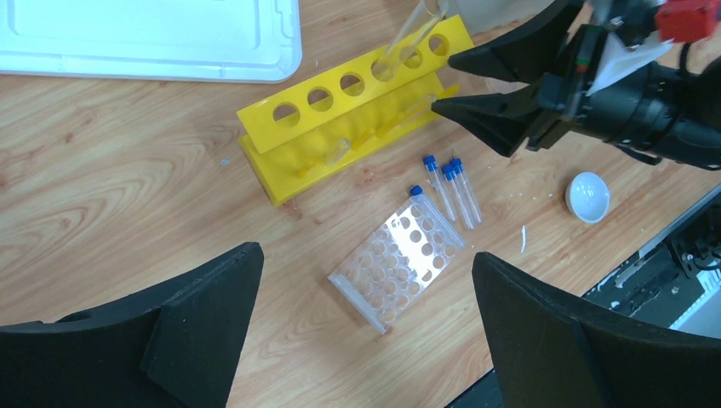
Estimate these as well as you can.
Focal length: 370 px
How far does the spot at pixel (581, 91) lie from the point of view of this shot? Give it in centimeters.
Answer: 21.9 centimeters
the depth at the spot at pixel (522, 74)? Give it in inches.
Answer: 11.8 inches
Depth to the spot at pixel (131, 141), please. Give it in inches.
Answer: 13.8 inches
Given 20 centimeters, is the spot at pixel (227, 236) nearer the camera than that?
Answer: no
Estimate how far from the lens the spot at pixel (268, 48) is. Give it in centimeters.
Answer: 38.0 centimeters
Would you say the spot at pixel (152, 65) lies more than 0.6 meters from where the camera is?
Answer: no
